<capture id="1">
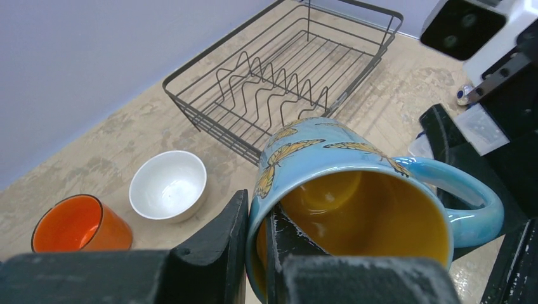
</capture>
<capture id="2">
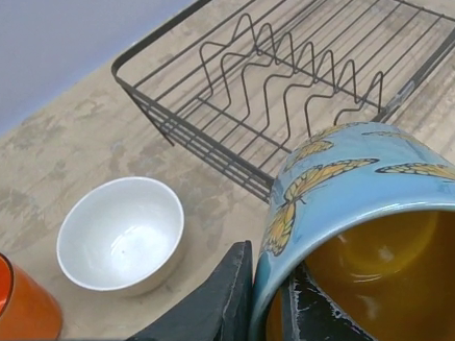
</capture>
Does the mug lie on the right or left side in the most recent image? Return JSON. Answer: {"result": "right"}
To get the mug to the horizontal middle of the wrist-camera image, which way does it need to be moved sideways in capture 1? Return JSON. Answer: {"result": "left"}
